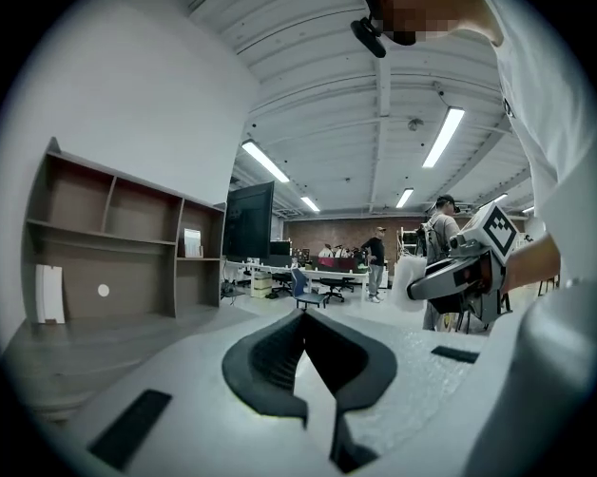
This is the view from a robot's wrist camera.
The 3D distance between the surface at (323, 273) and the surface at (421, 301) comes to 2.46 m.
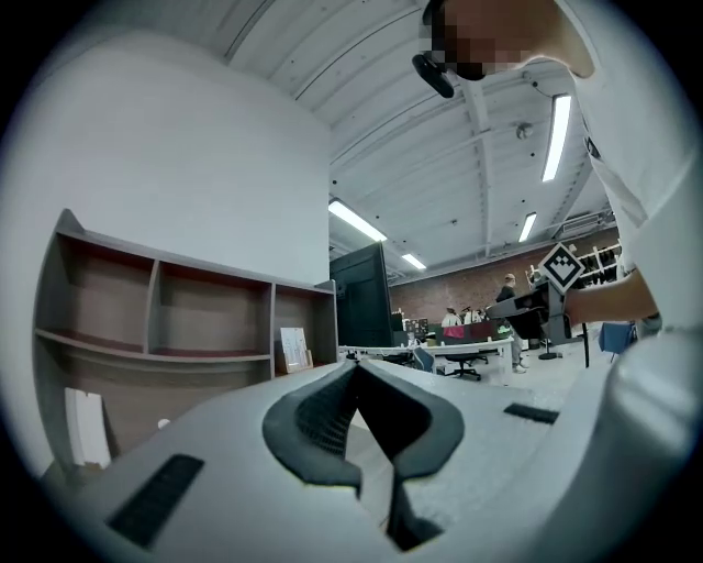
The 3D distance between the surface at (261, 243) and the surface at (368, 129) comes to 1.68 m.
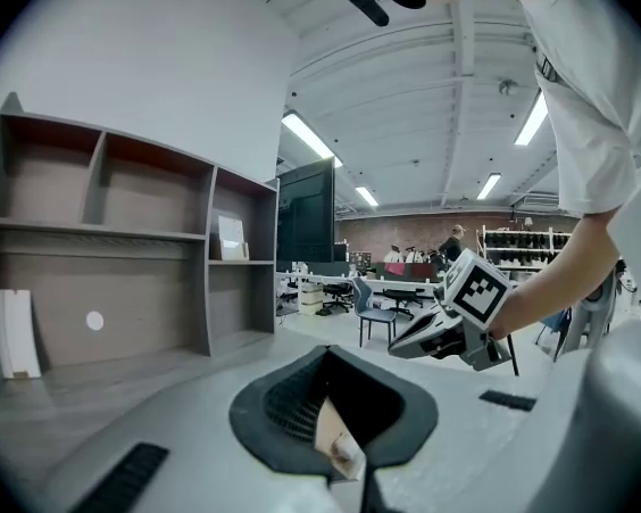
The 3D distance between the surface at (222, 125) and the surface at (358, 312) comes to 1.99 m.
